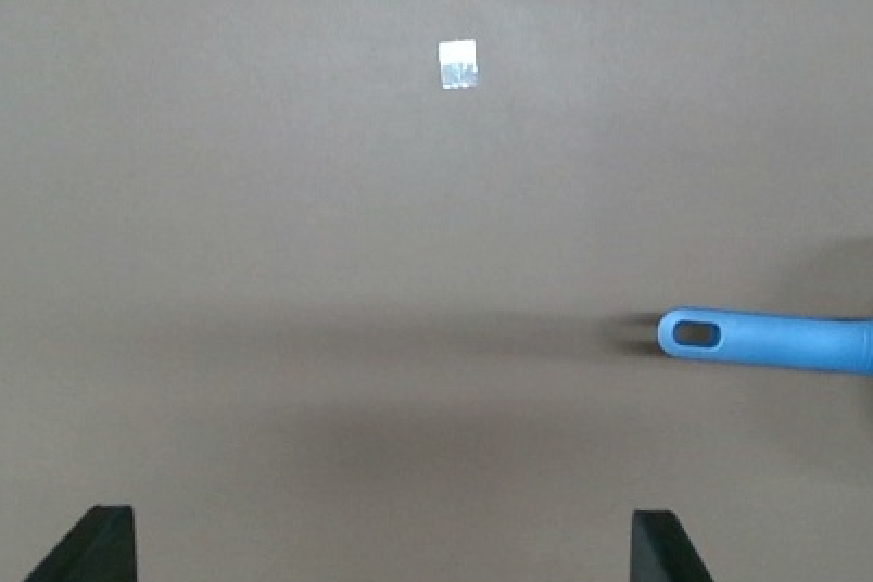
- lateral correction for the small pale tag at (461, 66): right
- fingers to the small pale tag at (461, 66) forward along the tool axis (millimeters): 416
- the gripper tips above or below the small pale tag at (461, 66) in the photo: below
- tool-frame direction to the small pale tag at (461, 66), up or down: up
